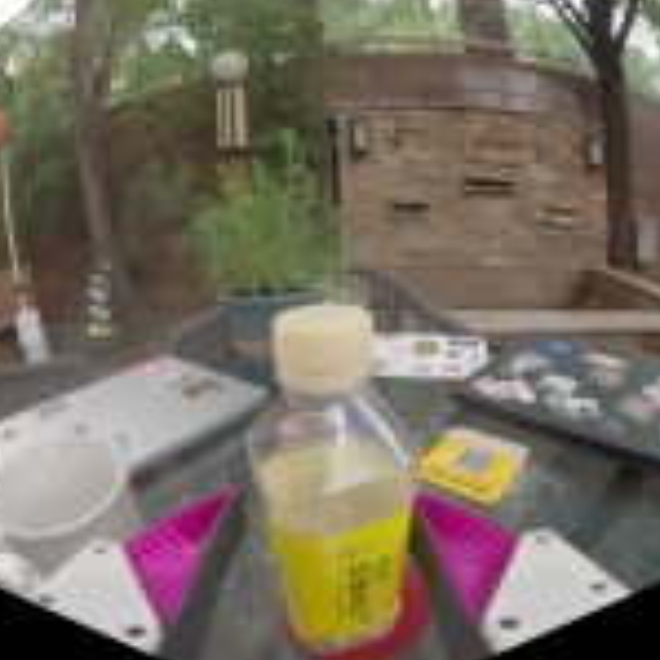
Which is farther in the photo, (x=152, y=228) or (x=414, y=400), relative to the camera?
(x=152, y=228)

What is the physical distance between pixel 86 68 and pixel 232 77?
60.14 inches

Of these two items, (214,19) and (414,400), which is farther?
(214,19)

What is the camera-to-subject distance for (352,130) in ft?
9.577

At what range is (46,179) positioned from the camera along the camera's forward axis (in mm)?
2710

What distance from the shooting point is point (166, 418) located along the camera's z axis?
36.5 cm

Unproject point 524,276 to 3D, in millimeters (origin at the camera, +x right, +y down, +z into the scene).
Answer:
(1689, -468, 3039)

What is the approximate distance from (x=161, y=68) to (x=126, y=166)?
3.033ft

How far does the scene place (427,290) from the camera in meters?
3.212

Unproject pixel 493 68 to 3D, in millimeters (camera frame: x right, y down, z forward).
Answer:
(1455, -2326, 2599)

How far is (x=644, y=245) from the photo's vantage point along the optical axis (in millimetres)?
2660

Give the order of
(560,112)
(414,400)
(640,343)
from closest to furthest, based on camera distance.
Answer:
(414,400) < (640,343) < (560,112)

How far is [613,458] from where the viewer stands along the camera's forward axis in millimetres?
257

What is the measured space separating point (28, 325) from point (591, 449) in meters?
3.202

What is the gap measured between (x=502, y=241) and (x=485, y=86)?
1.416 m

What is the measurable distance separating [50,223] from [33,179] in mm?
562

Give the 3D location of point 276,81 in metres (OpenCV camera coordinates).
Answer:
(-0.389, -1.852, 2.434)

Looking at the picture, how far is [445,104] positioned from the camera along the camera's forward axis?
9.006 ft

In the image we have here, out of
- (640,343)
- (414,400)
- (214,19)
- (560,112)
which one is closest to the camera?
(414,400)

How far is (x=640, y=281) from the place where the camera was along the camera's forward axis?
2152 mm

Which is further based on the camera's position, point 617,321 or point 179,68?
point 179,68

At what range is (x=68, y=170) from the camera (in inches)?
104.94

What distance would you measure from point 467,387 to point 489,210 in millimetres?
3023
